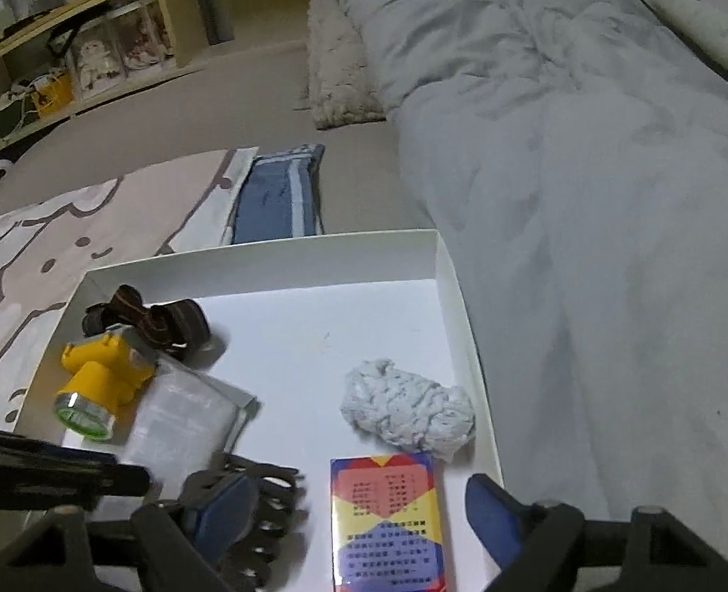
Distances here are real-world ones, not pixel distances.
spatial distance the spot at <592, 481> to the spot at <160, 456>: 25 cm.
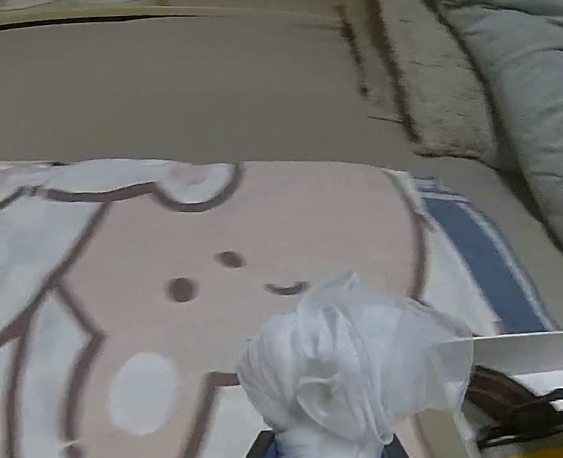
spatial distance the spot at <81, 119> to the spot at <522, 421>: 57 cm.
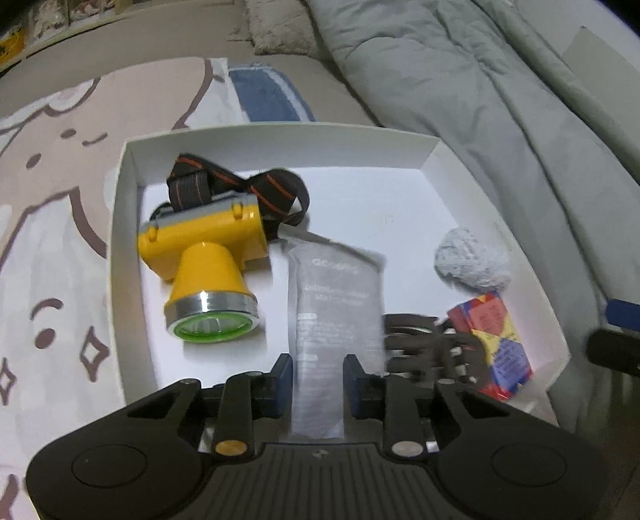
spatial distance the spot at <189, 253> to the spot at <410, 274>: 17 cm.
